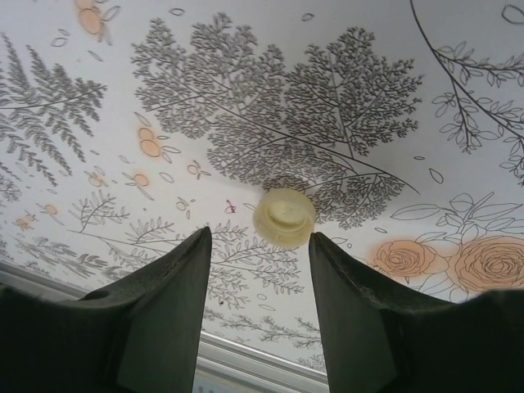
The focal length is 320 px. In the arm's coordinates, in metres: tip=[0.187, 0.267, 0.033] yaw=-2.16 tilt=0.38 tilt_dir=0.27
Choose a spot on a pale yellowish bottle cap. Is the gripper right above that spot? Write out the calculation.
Pale yellowish bottle cap: at (284, 214)
Going straight down, the gripper lands at: (267, 219)
Offset right in the picture: about 0.007 m
Offset up in the picture: about 0.001 m
Picture right, in the arm's axes = (cos(yaw), sin(yaw)) = (cos(-2.16), sin(-2.16)) = (-0.556, -0.831)
Picture up, in the arm's axes = (-sin(yaw), cos(yaw)) = (0.831, -0.556)
Move = offset right * picture right + offset up * picture up = 0.007 * (-0.556, -0.831) + 0.001 * (0.831, -0.556) = (-0.003, -0.006) m
New position = tip + move = (0.187, 0.267) + (-0.003, -0.006) = (0.184, 0.261) m
Length of the move = sqrt((-0.003)^2 + (-0.006)^2) = 0.007 m
Lined up (within 0.02 m)? 0.007 < 0.02, so yes
